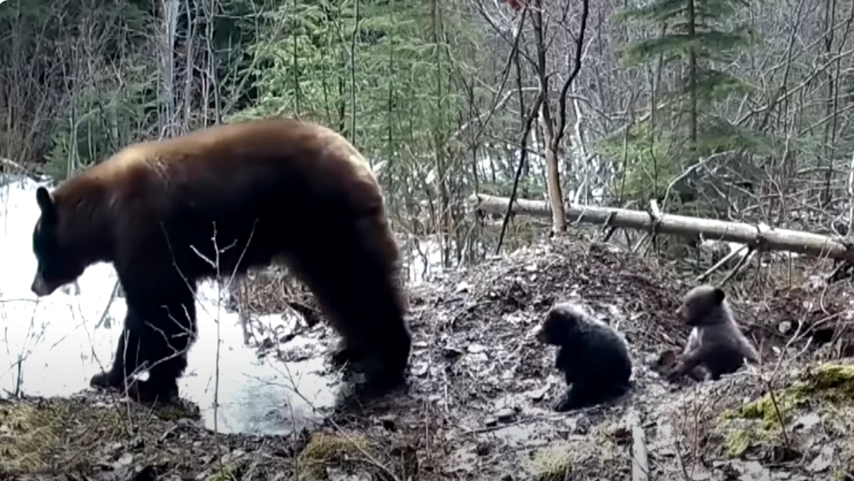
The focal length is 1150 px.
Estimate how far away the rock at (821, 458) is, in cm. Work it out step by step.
Endpoints: (832, 447), (813, 472)
True size ≈ 5.8 cm
Size in the image = √((832 - 813)² + (472 - 447)²) = 31 px
Depth = focal length · true size / size in the image = 1150 · 5.8 / 31 = 215.2 cm
